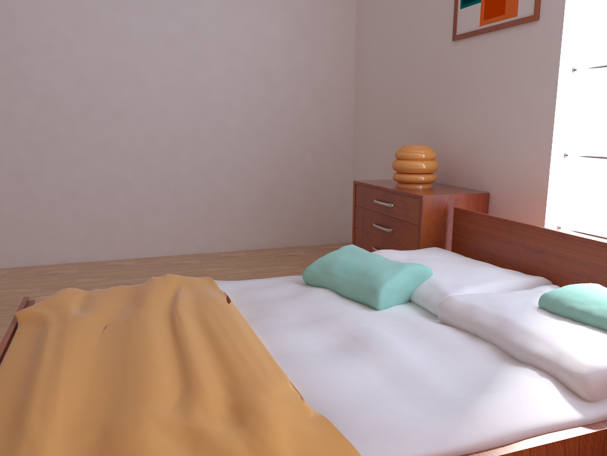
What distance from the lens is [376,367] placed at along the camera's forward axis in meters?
1.45

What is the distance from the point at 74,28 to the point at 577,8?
2.98 metres

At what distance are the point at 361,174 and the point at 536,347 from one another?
2860mm

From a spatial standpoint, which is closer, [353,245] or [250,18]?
[353,245]

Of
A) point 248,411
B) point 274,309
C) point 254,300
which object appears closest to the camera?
point 248,411

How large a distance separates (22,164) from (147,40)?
1187 millimetres

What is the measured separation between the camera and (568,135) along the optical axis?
94.0 inches

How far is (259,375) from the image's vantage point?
1298 millimetres

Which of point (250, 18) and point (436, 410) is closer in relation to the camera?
point (436, 410)

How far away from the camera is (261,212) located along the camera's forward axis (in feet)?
13.6

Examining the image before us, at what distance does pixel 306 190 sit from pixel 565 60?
2.28 metres

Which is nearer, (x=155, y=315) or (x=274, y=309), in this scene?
(x=155, y=315)

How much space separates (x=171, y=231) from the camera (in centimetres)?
393

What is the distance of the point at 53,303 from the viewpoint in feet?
6.11

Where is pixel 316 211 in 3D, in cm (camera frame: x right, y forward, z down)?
(10, 430, -13)

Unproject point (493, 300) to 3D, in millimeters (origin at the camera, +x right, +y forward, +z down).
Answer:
(623, 1723, 238)

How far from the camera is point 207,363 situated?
4.54 ft

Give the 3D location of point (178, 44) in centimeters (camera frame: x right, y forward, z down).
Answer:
(-89, 371, -130)

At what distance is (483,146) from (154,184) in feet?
7.51

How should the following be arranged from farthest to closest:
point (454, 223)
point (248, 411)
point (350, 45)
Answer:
point (350, 45), point (454, 223), point (248, 411)

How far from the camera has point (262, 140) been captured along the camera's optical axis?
4.04 m

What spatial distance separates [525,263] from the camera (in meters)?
2.22

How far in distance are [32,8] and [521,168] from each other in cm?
312
